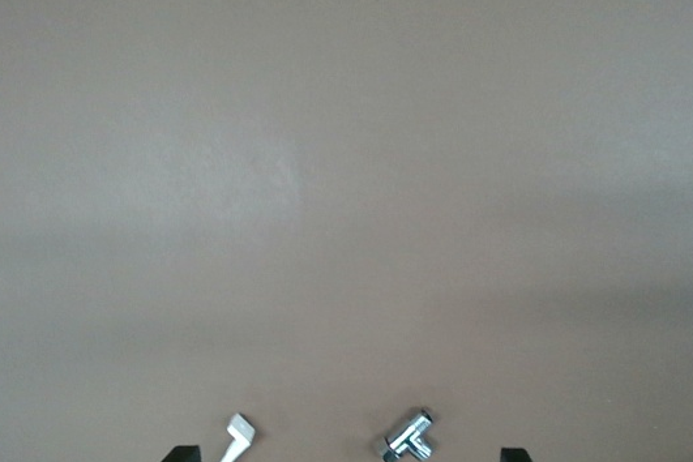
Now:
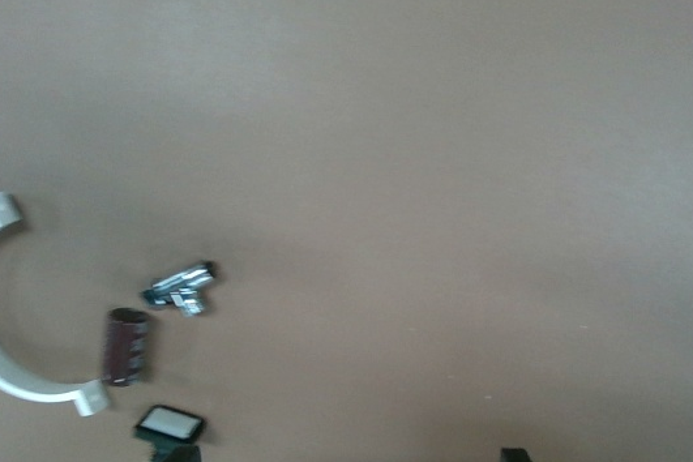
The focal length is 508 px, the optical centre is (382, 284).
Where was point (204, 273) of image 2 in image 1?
[424, 419]
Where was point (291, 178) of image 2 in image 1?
[466, 319]
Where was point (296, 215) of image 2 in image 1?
[480, 346]
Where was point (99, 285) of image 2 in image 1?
[334, 459]
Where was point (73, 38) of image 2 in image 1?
[261, 278]
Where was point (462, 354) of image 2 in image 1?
[658, 405]
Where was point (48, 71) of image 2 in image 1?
[248, 309]
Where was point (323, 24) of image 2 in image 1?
[453, 195]
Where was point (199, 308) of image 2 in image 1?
[430, 449]
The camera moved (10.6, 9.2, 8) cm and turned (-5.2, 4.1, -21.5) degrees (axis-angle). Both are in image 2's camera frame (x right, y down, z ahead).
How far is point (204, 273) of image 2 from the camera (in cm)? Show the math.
In image 1: (424, 419)
Lens distortion: small
With the camera's turn undone = (424, 419) rotated by (5.2, -4.1, 21.5) degrees = (345, 371)
Parallax in x = 345 − 204 = 141 px
Pixels from centre = 345 − 382 = -37 px
Depth = (focal length × move right − pixels from centre × move ahead) / parallax = (508 × 10.6 − (-37) × 8) / 141 = (5384.8 − (-296)) / 141 = 5680.8 / 141 = 40.3 cm
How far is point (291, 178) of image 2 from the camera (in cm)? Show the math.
In image 1: (466, 319)
Lens distortion: small
With the camera's turn undone = (466, 319) rotated by (5.2, -4.1, 21.5) degrees = (420, 295)
Parallax in x = 420 − 291 = 129 px
Pixels from centre = 420 − 382 = 38 px
Depth = (focal length × move right − pixels from centre × move ahead) / parallax = (508 × 10.6 − 38 × 8) / 129 = (5384.8 − 304) / 129 = 5080.8 / 129 = 39.4 cm
